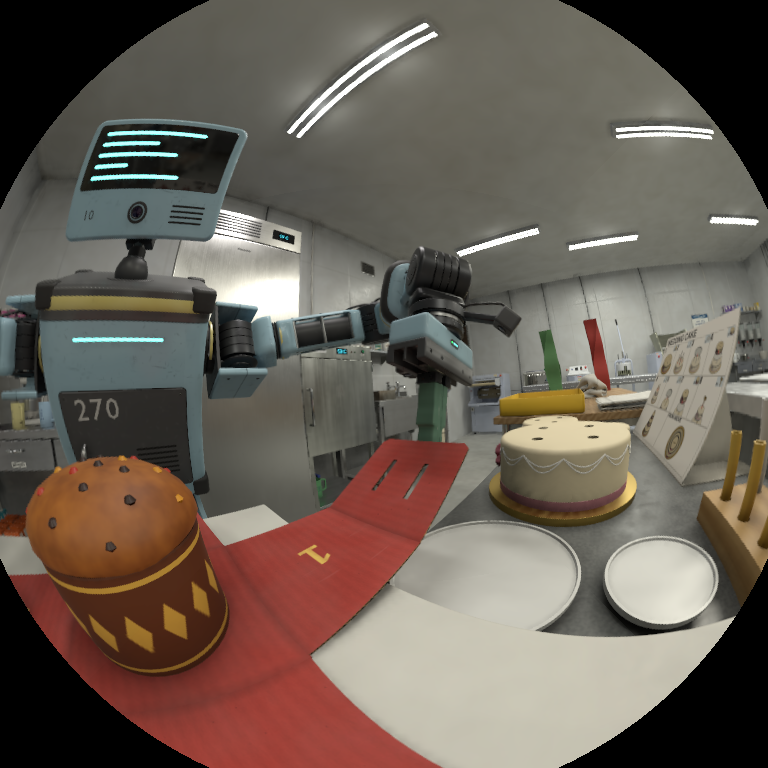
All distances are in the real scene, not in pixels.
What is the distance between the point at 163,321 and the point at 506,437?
22.91 inches

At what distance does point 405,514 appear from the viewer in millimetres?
178

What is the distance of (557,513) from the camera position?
244 mm

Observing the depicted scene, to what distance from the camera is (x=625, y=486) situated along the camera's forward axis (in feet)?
0.760

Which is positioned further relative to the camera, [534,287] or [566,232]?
[534,287]

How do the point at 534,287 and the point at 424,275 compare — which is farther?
the point at 534,287

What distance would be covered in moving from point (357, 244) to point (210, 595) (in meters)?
3.394

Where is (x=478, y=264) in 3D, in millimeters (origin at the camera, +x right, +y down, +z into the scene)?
(1535, -1941, 3622)

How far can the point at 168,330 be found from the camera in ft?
0.965

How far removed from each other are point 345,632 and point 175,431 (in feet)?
1.536

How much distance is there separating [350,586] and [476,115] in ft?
7.761

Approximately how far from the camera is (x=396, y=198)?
2.100 meters

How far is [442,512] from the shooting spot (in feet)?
5.773

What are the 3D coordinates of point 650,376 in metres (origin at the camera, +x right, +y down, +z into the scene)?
(2.666, -0.075, 1.534)

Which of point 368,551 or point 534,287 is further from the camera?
point 534,287

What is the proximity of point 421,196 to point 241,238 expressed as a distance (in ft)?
6.239

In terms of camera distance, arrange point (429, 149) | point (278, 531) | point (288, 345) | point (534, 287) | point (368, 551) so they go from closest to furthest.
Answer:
point (368, 551) < point (278, 531) < point (288, 345) < point (429, 149) < point (534, 287)

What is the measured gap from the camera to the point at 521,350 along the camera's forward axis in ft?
15.221

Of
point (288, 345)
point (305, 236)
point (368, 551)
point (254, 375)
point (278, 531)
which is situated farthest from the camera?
point (305, 236)

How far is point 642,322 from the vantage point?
112.68 inches

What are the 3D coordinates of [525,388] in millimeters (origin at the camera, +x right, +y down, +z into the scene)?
(1563, 50, 2512)

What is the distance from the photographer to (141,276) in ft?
0.867

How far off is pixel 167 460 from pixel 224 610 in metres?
0.455
